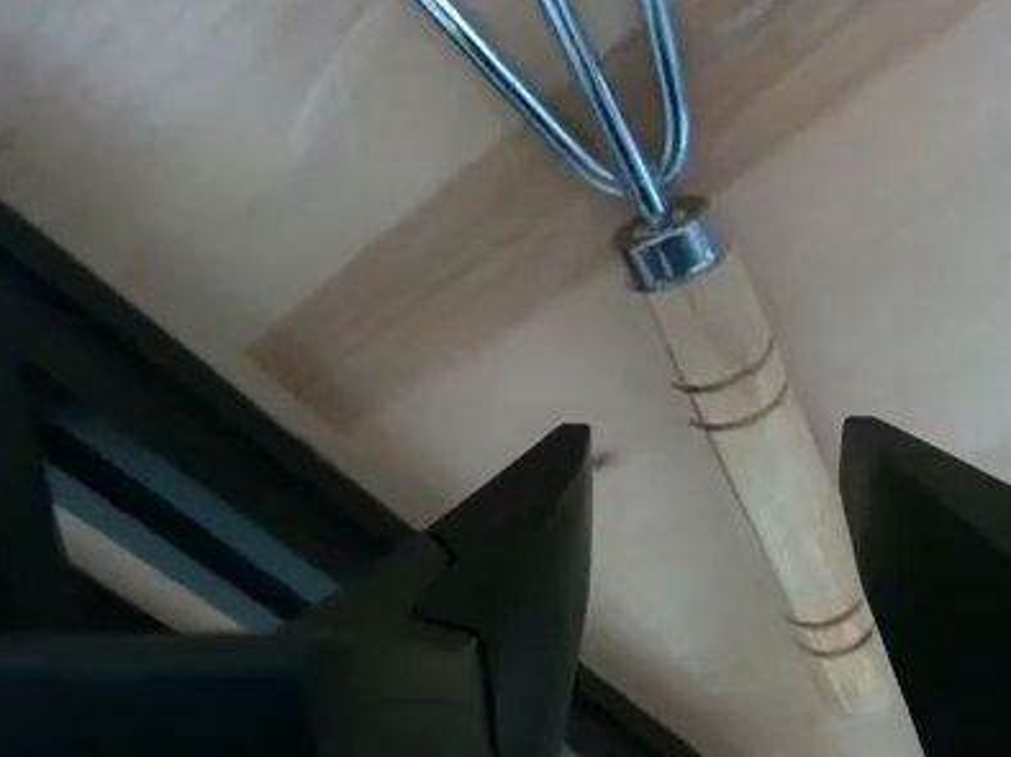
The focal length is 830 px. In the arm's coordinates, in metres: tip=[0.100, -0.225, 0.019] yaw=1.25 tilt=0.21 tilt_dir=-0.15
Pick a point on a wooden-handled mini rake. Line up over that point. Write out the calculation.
Wooden-handled mini rake: at (691, 280)
Where the gripper would land: (700, 397)
Offset right in the image ≈ -0.002 m
Offset up in the image ≈ 0.018 m
Image right, in the arm's axes = (cos(yaw), sin(yaw)) = (cos(1.25), sin(1.25)) = (0.315, 0.949)
Image up, in the arm's axes = (-sin(yaw), cos(yaw)) = (-0.949, 0.315)
Move = offset right · image right + offset up · image up = -0.002 · (0.315, 0.949) + 0.018 · (-0.949, 0.315) = (-0.018, 0.004) m
New position = tip + move = (0.100, -0.225) + (-0.018, 0.004) = (0.082, -0.221) m
Length of the move = √((-0.018)² + 0.004²) = 0.018 m
Already lined up (within 0.02 m)? 0.018 < 0.02, so yes
